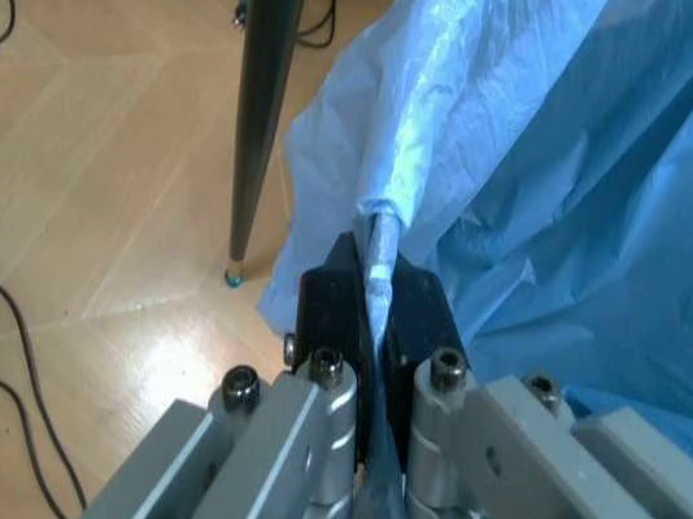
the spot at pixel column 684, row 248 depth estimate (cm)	20.6
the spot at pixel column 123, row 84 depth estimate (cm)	83.0
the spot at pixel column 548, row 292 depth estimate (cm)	24.7
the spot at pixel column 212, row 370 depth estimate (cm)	77.4
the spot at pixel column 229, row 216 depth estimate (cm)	83.2
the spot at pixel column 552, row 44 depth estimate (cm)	14.1
